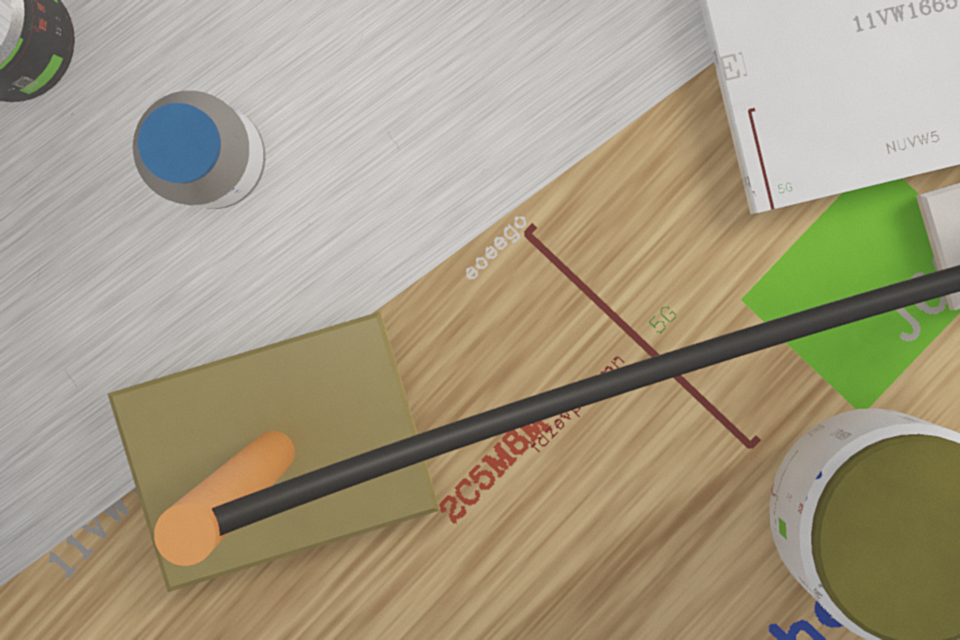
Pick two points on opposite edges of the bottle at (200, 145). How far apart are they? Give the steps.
Physical size ≈ 4.3 cm
Edges: (181, 203), (216, 98)
Size in the image = sqrt((216 - 181)^2 + (203 - 98)^2) = 111 px
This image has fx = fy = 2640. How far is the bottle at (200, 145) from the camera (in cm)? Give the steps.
Distance = focal length * physical size / size in the image = 2640 * 4.3 / 111 = 102.3 cm
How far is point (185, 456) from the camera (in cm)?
111.4
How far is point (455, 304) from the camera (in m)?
1.128
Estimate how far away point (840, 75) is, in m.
1.107
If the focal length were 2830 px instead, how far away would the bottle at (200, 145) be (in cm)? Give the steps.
Distance = focal length * physical size / size in the image = 2830 * 4.3 / 111 = 109.6 cm
